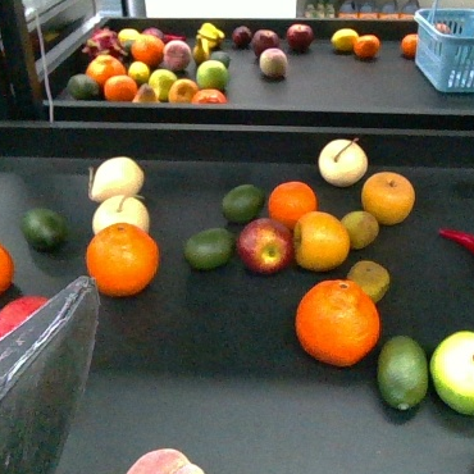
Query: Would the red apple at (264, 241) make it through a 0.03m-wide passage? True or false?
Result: False
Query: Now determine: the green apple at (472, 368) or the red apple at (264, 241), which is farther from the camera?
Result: red apple
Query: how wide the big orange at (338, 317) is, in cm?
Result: 9.5
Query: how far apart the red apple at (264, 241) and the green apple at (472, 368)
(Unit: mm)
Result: 296
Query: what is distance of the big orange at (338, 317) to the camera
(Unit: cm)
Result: 56.3
